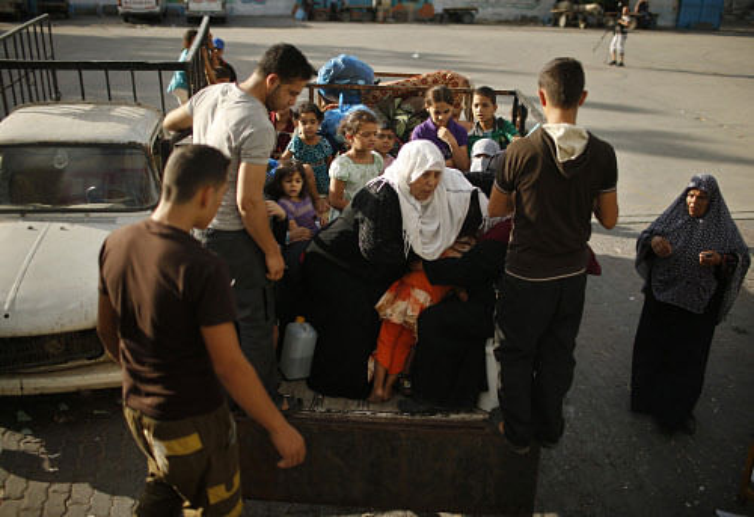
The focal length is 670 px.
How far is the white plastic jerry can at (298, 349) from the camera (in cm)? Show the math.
Edges: (303, 317), (290, 380)
True size ≈ 39.3 cm
Size in the image = √((303 - 290)² + (380 - 317)²) = 64 px
Distance = focal length × true size / size in the image = 670 × 39.3 / 64 = 411.4 cm
